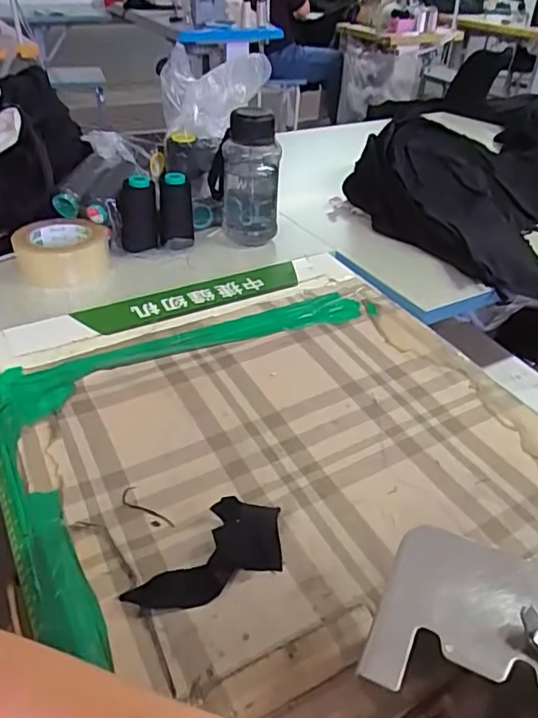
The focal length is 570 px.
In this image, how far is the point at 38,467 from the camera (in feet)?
1.700

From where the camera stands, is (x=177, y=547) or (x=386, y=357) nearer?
(x=177, y=547)

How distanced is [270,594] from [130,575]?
0.108m

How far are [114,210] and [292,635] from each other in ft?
2.045

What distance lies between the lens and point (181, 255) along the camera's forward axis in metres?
0.852

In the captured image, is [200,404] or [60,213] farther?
[60,213]

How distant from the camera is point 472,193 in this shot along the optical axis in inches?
39.87

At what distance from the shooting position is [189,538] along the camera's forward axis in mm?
464

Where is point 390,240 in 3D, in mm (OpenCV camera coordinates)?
(202, -198, 950)

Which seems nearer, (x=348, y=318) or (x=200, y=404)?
(x=200, y=404)

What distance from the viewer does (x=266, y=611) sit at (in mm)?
417

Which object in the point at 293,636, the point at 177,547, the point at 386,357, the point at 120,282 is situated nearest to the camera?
the point at 293,636

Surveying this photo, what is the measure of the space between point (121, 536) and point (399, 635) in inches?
9.66

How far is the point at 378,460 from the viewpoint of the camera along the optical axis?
54.2 cm

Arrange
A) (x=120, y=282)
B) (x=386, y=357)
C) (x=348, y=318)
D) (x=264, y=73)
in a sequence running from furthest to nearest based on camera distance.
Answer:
(x=264, y=73) → (x=120, y=282) → (x=348, y=318) → (x=386, y=357)

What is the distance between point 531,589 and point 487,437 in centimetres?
24.9

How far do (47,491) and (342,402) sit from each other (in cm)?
29.7

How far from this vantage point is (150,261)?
2.797 ft

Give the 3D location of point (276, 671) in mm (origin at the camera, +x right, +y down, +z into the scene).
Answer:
(5, 212, 387)

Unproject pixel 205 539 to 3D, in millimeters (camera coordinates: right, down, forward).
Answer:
(-51, 146, 463)

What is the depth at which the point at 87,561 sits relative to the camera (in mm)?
443

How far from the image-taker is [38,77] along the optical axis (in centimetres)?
93.8

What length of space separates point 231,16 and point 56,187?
1.783 metres
